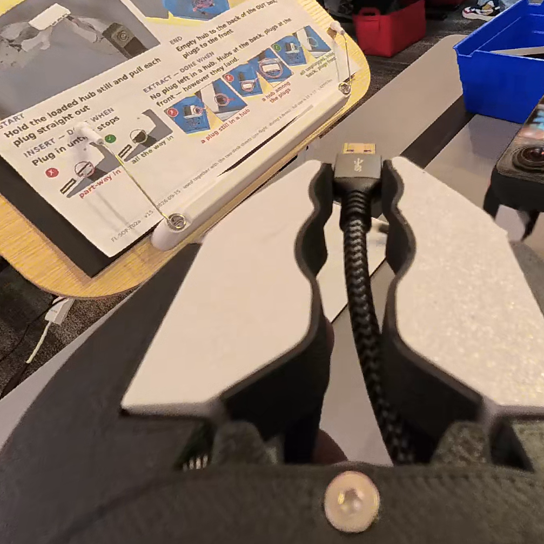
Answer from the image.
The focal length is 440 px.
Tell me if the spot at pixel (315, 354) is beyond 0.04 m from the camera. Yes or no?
Yes.
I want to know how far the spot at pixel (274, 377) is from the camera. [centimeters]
From where the picture was taken, the spot at pixel (274, 377) is about 7.2 cm away.
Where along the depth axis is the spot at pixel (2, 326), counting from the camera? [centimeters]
Along the camera's viewing axis, the spot at pixel (2, 326) is 188.6 cm out.
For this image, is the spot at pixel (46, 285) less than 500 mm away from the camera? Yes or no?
Yes.
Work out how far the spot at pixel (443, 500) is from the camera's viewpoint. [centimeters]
Measured from the camera, the spot at pixel (443, 500) is 5.1 cm away.
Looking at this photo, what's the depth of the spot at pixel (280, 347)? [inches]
The z-distance from the camera to the spot at pixel (280, 347) is 2.9 in.
